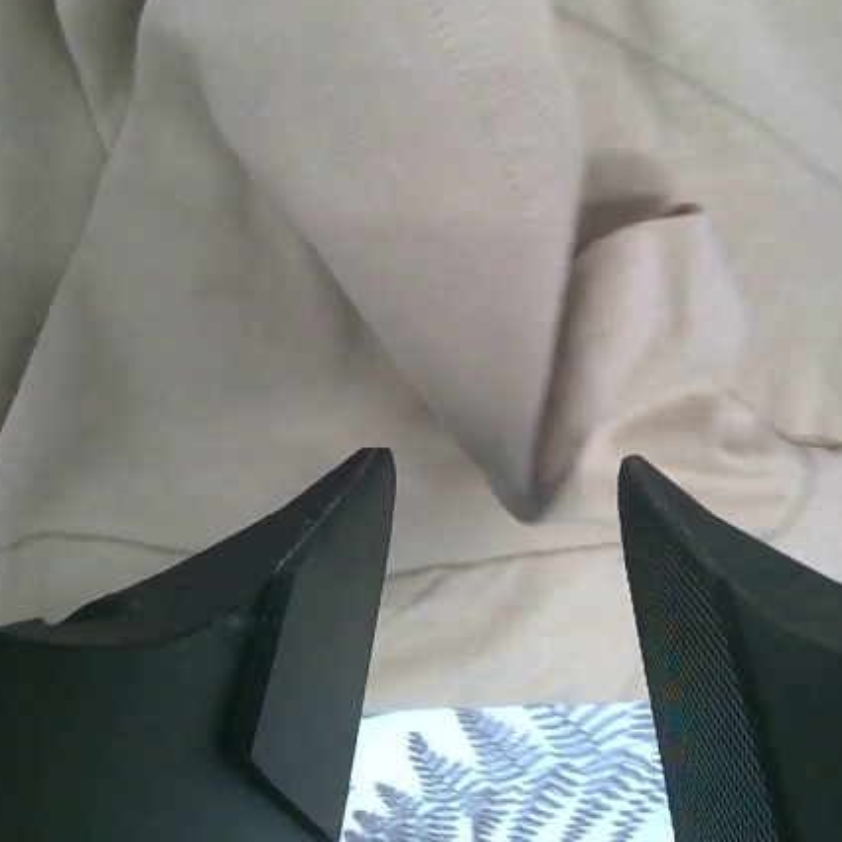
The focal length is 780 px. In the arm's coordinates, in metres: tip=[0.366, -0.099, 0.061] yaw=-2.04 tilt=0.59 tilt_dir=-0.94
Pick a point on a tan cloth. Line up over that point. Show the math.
Tan cloth: at (322, 172)
Going straight down, the gripper lands at: (484, 445)
Gap right in the image ≈ -0.029 m
Gap up in the image ≈ 0.055 m
Image right, in the arm's axes = (cos(yaw), sin(yaw)) = (cos(-2.04), sin(-2.04)) = (-0.452, -0.892)
Image up, in the arm's axes = (-sin(yaw), cos(yaw)) = (0.892, -0.452)
Move = gap right * image right + gap up * image up = -0.029 * (-0.452, -0.892) + 0.055 * (0.892, -0.452) = (0.062, 0.001) m
New position = tip + move = (0.366, -0.099) + (0.062, 0.001) = (0.428, -0.098) m
Distance to move = sqrt(0.062^2 + 0.001^2) = 0.062 m
Already lined up (within 0.02 m)? 0.062 >= 0.02, so no
